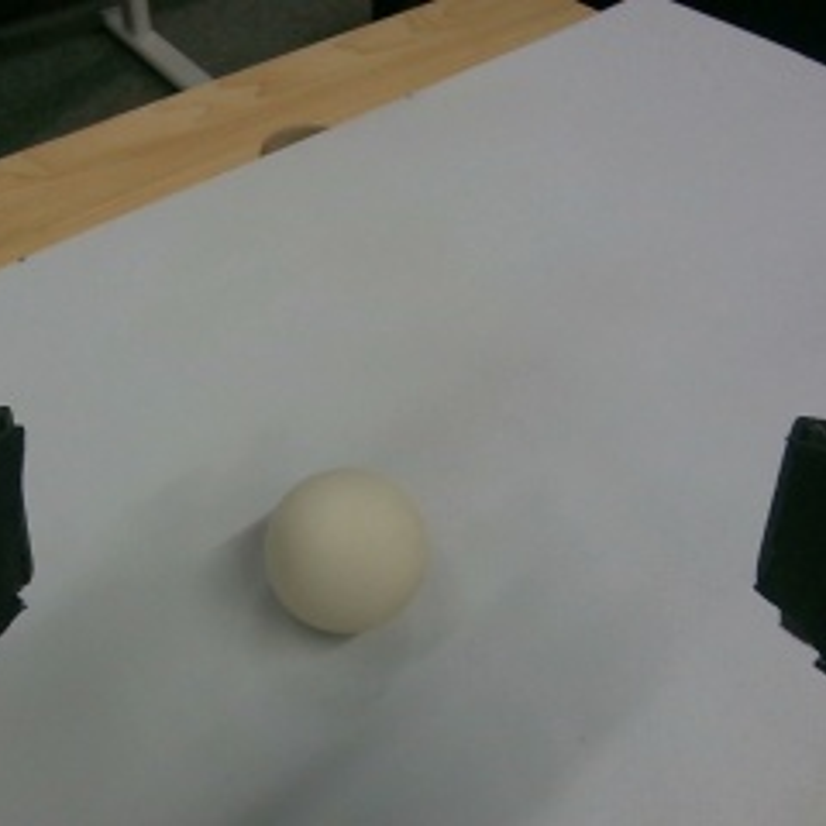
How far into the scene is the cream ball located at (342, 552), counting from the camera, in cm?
The depth is 16.7 centimetres.
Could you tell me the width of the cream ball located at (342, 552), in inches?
The cream ball located at (342, 552): about 1.5 inches.
